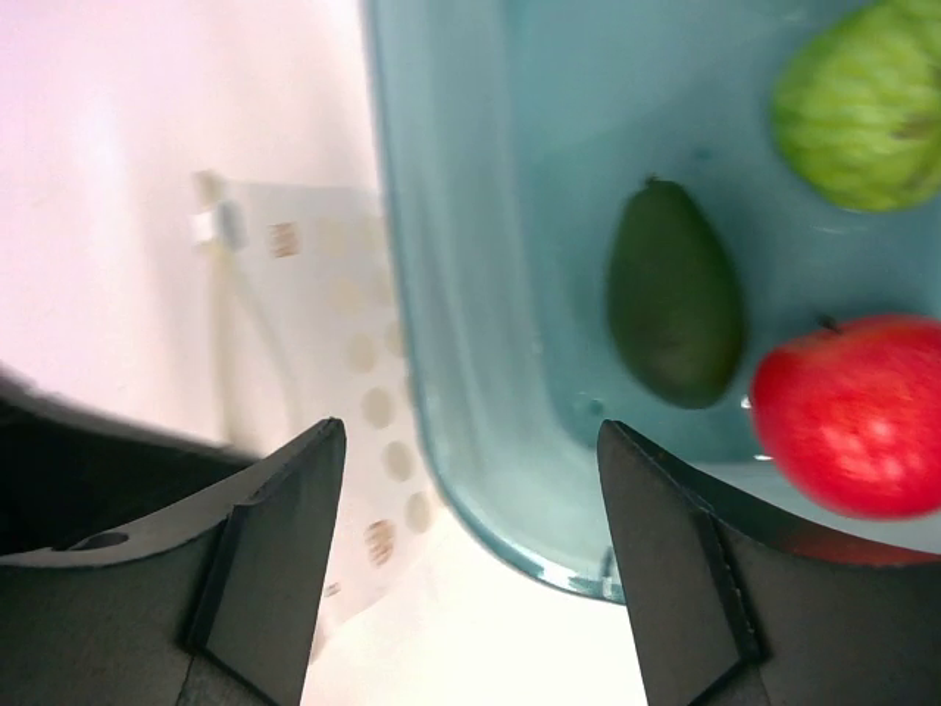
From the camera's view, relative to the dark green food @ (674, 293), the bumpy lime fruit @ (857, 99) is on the right.
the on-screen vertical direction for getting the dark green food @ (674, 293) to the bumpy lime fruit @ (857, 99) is up
